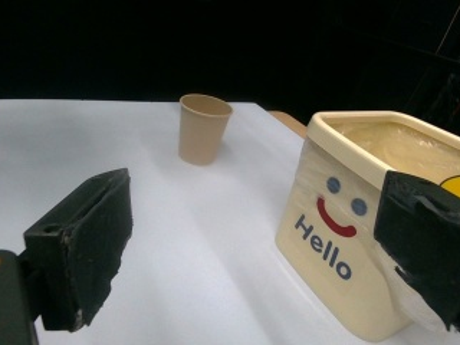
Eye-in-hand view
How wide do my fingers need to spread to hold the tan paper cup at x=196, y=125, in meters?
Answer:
0.06 m.
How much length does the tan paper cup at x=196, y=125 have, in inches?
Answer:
4 in.
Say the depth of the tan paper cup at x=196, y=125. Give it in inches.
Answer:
16 in.
